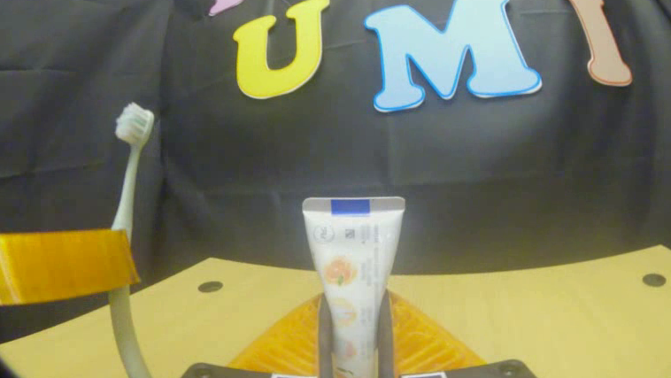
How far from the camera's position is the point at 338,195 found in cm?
64.8

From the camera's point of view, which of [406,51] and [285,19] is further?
[285,19]

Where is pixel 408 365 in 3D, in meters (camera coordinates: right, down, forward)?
(0.023, 0.066, 0.074)

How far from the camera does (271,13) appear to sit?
2.323ft

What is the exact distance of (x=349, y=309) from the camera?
0.375 feet

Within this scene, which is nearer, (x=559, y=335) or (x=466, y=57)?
(x=559, y=335)

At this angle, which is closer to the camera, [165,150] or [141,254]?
[141,254]

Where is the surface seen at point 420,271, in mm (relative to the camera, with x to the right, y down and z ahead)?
(183, 206, 578)

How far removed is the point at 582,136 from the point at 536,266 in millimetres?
324

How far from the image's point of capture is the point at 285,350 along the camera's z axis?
0.287 ft

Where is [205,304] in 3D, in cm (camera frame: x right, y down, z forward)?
(-22.9, 22.7, 42.1)

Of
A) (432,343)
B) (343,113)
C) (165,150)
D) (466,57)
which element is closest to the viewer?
(432,343)

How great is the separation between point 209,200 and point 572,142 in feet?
3.171

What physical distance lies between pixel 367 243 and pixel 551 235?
0.556m

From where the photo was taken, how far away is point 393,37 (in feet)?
1.837

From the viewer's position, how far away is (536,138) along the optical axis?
44.7 centimetres

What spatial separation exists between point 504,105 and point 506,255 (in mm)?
349

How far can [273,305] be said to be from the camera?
419 mm

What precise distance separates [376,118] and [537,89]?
357mm

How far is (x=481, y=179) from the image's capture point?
509 mm

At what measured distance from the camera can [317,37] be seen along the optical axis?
641 mm

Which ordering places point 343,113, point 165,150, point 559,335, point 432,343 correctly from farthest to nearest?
point 165,150 > point 343,113 > point 559,335 > point 432,343

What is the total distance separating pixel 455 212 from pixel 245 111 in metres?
0.621
